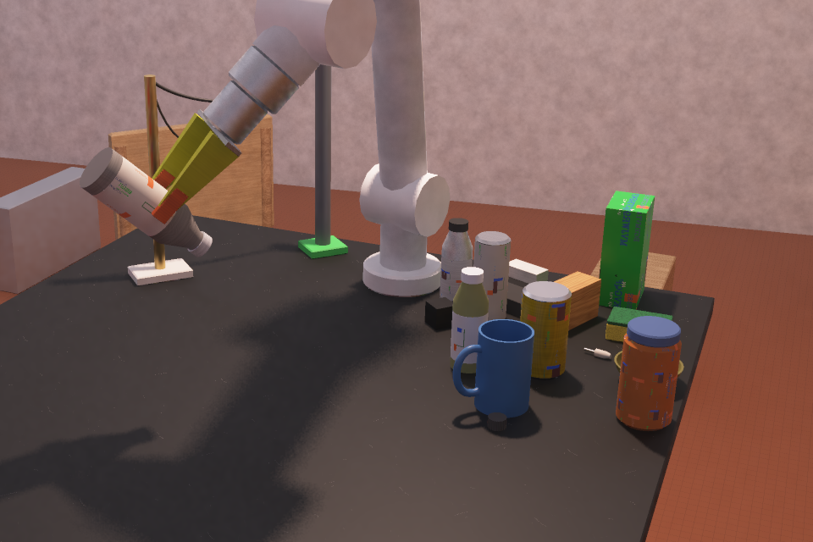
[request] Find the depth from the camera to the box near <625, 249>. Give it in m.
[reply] 1.75 m or so.
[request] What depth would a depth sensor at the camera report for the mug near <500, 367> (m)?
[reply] About 1.43 m from the camera.
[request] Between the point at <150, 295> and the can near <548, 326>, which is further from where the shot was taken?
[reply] The point at <150, 295> sits farther back.
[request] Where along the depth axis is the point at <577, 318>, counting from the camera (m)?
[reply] The point at <577, 318> sits about 1.72 m away.
